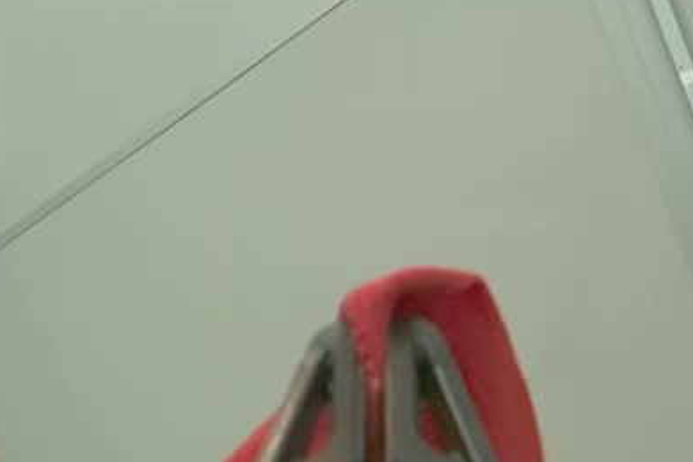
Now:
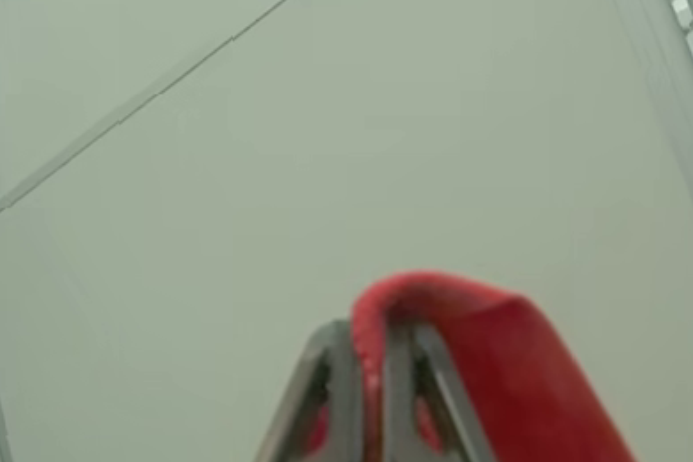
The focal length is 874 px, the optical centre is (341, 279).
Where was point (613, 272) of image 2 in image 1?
[607, 346]
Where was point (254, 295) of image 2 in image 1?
[237, 353]
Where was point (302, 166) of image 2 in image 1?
[291, 220]
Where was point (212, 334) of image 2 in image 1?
[193, 392]
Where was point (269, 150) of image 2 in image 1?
[258, 203]
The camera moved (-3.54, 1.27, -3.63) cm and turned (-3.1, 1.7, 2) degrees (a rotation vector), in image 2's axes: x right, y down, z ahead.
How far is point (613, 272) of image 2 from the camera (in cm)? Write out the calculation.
Match in image 1: (607, 346)
Lens distortion: small
Corrected for the turn = (607, 346) rotated by (3.1, -1.7, -2) degrees = (580, 289)
Shift in x = 580 − 613 = -33 px
Pixels from centre = 580 − 341 = 239 px
Depth = (focal length × move right − pixels from centre × move ahead) / shift = (874 × (-3.54) − 239 × (-3.63)) / (-33) = (-3093.96 − (-867.57)) / (-33) = -2226.39 / (-33) = 67.5 cm
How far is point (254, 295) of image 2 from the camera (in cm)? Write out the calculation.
Match in image 1: (237, 353)
Lens distortion: small
Corrected for the turn = (237, 353) rotated by (3.1, -1.7, -2) degrees = (213, 310)
Shift in x = 213 − 254 = -41 px
Pixels from centre = 213 − 341 = -128 px
Depth = (focal length × move right − pixels from centre × move ahead) / shift = (874 × (-3.54) − (-128) × (-3.63)) / (-41) = (-3093.96 − 464.64) / (-41) = -3558.6 / (-41) = 86.8 cm
